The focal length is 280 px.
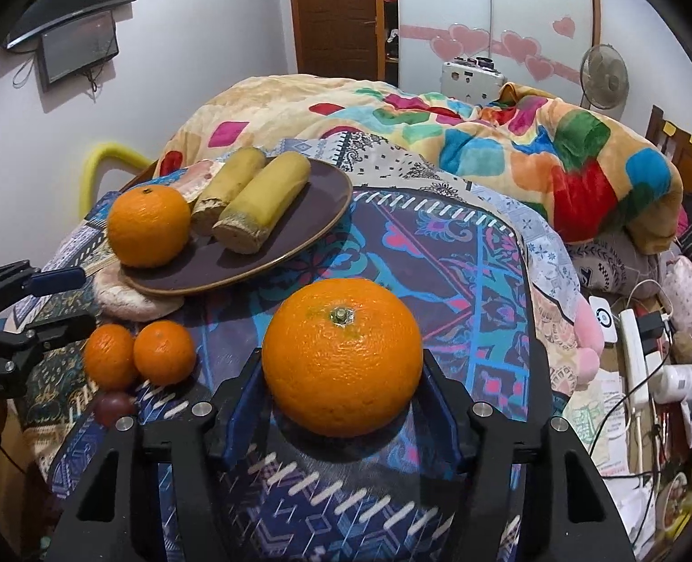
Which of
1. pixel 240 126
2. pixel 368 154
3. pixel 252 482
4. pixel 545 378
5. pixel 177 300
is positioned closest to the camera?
pixel 252 482

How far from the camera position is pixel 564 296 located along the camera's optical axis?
1.057ft

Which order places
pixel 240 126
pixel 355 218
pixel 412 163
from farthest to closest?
pixel 240 126 > pixel 412 163 > pixel 355 218

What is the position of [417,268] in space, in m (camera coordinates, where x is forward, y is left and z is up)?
(0.169, -0.044, 0.008)

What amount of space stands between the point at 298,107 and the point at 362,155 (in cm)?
29.6

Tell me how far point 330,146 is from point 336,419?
386 mm

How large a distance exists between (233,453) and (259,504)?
4.6 centimetres

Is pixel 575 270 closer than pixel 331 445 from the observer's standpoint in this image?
No

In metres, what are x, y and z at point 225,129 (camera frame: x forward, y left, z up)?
(0.519, 0.269, 0.343)

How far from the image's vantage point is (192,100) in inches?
48.96

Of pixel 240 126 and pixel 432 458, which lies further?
pixel 240 126

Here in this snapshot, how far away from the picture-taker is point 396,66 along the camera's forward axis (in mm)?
1484

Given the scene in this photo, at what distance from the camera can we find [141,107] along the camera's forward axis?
3.019ft

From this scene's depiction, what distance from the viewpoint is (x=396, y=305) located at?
10.2cm

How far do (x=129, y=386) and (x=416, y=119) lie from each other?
24.97 inches

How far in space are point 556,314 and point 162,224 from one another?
1.494ft

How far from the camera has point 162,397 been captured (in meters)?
0.111

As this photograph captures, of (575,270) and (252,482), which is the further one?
(575,270)

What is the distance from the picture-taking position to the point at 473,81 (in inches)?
44.14

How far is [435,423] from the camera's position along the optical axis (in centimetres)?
8.2

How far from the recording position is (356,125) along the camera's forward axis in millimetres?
401

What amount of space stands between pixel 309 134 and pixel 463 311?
1.296 feet

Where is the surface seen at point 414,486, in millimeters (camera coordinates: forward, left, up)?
(86, -28, -81)
